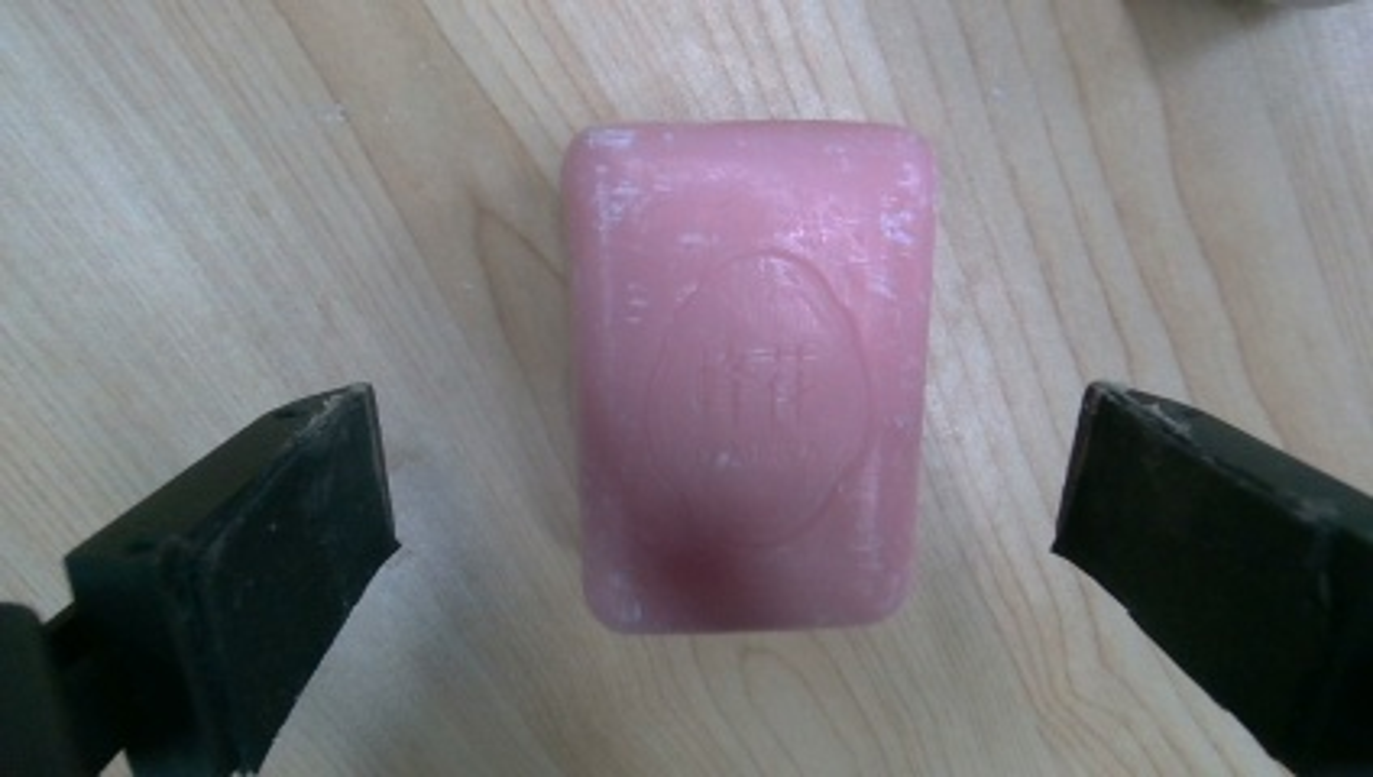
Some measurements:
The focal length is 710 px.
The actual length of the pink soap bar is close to 7.2 cm.
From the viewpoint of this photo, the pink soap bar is 9.7 cm away.
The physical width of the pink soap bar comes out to 4.9 cm.
